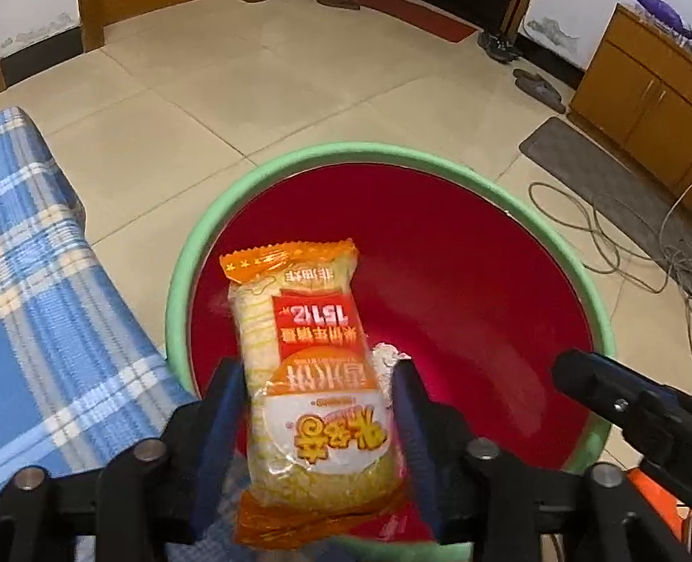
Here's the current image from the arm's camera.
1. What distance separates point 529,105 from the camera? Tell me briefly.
Maybe 158.8 cm.
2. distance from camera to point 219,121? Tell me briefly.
It's about 113.1 cm away.
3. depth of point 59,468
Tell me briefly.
It's roughly 11.8 cm from the lens.
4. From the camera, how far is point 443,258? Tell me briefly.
That's 32.3 cm.
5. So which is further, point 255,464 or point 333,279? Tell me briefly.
Looks like point 333,279.
